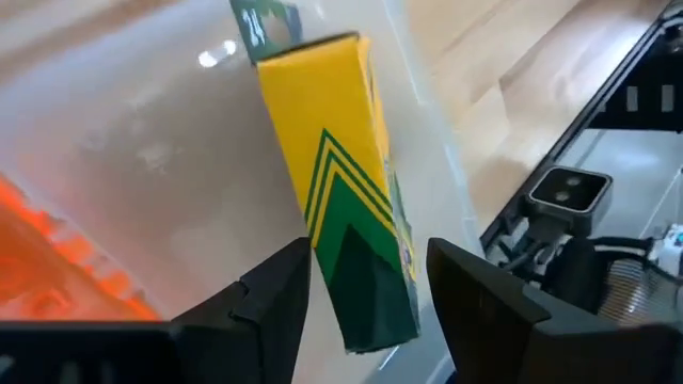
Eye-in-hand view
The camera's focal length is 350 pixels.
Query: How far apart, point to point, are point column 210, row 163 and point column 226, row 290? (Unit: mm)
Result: 87 mm
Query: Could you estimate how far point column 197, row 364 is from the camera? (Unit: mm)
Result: 37 mm
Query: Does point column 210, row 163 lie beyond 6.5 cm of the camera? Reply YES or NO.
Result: YES
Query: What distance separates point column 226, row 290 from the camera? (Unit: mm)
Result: 69 mm
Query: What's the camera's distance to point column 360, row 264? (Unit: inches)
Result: 3.4 in
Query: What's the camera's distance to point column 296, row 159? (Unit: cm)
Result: 8.2 cm
